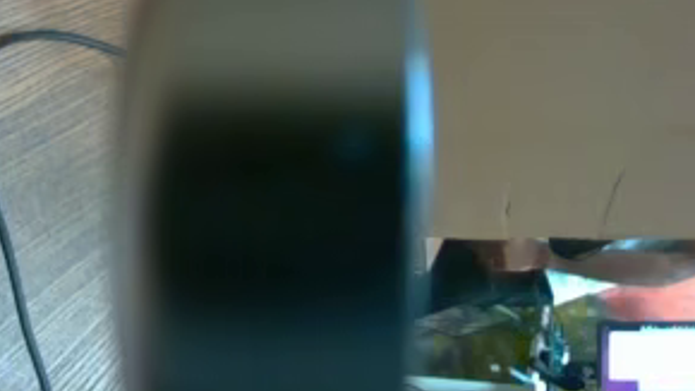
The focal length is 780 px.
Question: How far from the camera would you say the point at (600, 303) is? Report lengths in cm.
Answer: approx. 245.3 cm

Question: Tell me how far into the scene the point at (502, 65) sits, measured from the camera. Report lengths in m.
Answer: approx. 0.880 m

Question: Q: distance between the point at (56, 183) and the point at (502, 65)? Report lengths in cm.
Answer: approx. 62.1 cm

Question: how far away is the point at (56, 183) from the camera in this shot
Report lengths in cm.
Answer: approx. 35.9 cm

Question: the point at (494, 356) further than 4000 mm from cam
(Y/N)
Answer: N

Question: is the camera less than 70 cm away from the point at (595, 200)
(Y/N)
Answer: N

